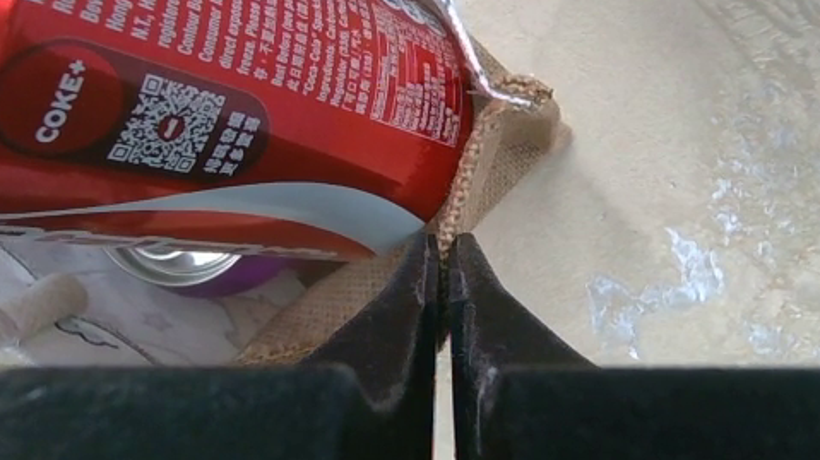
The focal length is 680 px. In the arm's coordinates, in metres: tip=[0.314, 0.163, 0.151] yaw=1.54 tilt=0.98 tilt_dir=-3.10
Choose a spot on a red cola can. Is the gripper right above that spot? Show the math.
Red cola can: pixel (136, 62)
Spot straight below the gripper: (486, 237)
Error right in the picture ≈ -0.031 m
Error up in the picture ≈ 0.025 m
Picture right, in the arm's axes = (cos(yaw), sin(yaw)) = (cos(1.54), sin(1.54)) = (0.031, 1.000)
Picture up, in the arm's axes = (-sin(yaw), cos(yaw)) = (-1.000, 0.031)
Move = error right × picture right + error up × picture up = -0.031 × (0.031, 1.000) + 0.025 × (-1.000, 0.031) = (-0.026, -0.030) m
New position = tip + move = (0.314, 0.163) + (-0.026, -0.030) = (0.288, 0.133) m
Distance to move = √((-0.026)² + (-0.030)²) = 0.040 m
Lined up (within 0.02 m)? 0.040 ≥ 0.02, so no
